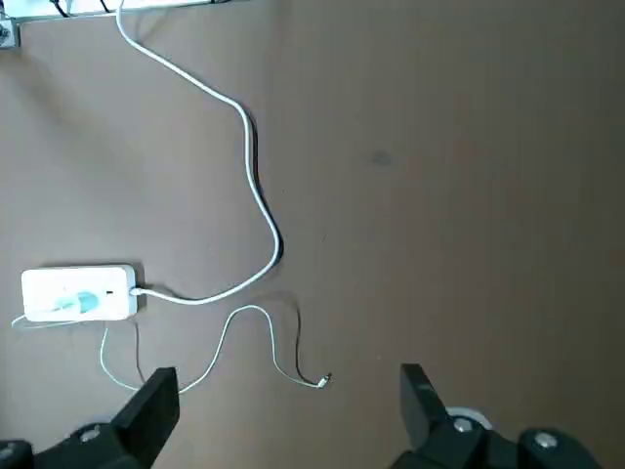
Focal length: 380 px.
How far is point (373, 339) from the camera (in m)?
0.624
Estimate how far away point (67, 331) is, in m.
0.654
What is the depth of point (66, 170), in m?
0.632
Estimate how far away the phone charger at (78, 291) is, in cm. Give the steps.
Real size: about 9.0 cm
Edge pixels: (78, 267), (79, 320)
Apparent size = sqrt((79 - 78)^2 + (320 - 267)^2) = 53 px
Depth = focal length * real size / apparent size = 380 * 9.0 / 53 = 64.5 cm
